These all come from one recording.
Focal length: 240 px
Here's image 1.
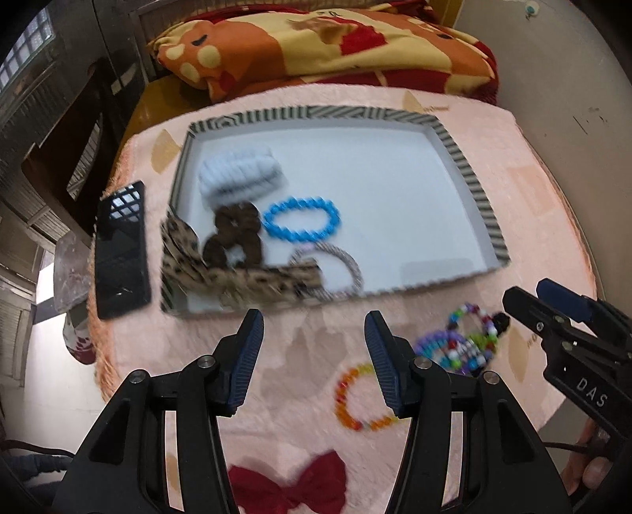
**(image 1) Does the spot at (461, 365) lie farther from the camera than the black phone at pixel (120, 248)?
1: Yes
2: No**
2

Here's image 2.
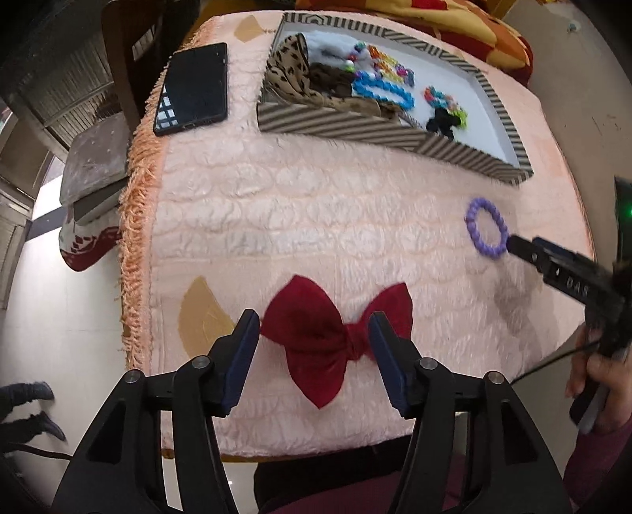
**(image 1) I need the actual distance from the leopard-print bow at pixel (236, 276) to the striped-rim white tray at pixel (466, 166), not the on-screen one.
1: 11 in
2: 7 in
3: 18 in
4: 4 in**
1

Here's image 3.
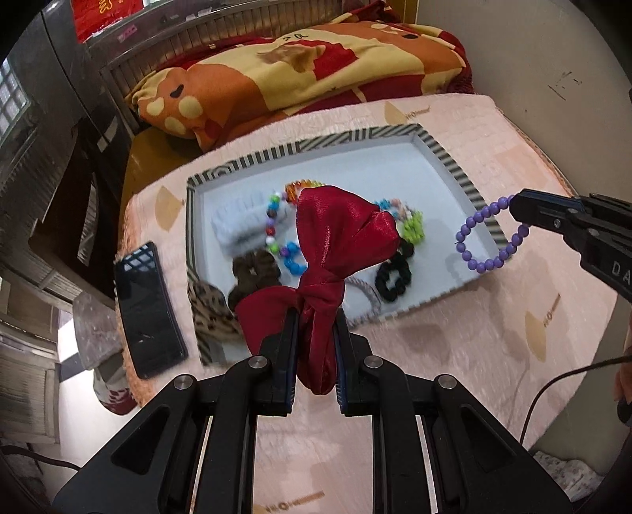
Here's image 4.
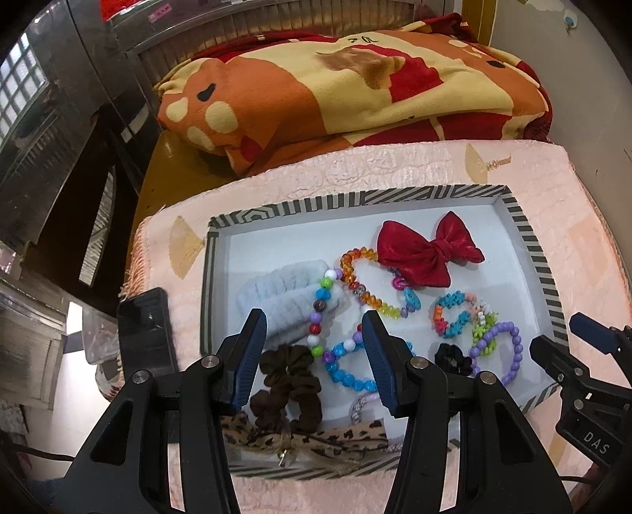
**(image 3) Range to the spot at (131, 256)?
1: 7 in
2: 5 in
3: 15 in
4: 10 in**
4

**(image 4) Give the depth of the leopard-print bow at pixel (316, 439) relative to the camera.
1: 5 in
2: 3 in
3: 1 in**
1

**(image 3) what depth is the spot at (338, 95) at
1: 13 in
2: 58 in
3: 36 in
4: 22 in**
1

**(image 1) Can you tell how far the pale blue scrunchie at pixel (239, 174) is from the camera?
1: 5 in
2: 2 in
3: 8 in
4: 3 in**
3

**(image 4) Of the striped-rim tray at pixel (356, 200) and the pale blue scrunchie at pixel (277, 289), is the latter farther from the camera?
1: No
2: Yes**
1

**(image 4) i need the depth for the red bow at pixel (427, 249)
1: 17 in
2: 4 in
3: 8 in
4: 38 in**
3

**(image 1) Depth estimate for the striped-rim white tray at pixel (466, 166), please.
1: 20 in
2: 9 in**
2

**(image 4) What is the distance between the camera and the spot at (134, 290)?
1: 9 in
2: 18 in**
1

